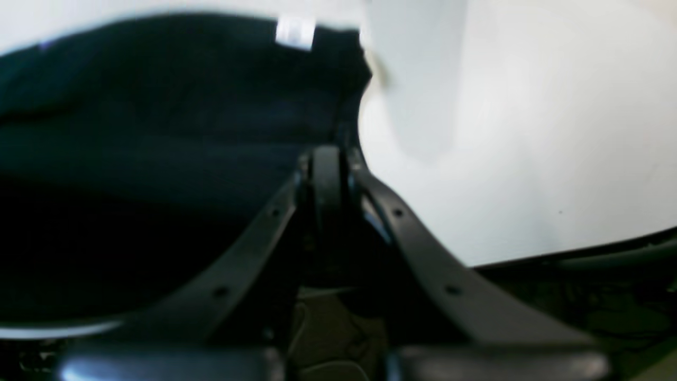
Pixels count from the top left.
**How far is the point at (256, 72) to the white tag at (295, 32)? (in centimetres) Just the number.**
5.5

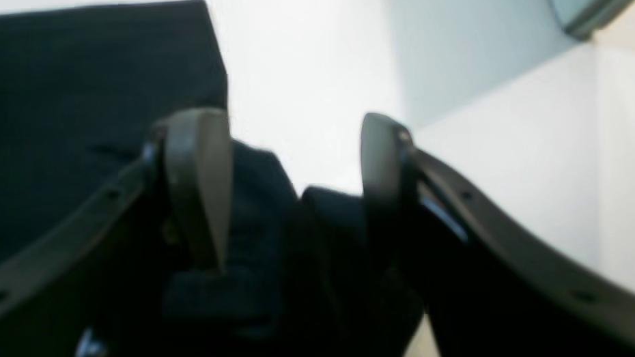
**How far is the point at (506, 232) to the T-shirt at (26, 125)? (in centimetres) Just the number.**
21.3

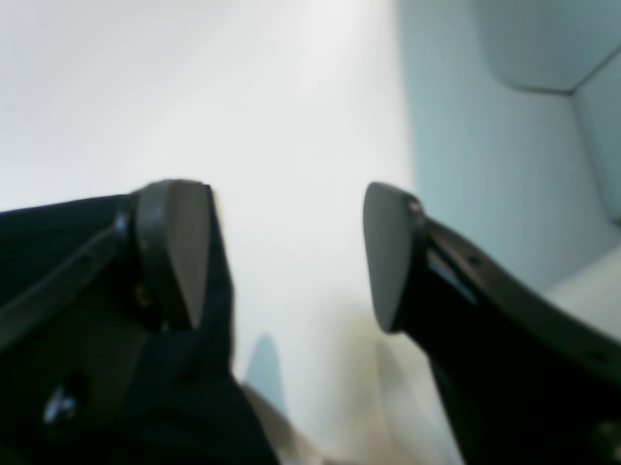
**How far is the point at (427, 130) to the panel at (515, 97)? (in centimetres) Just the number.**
7.9

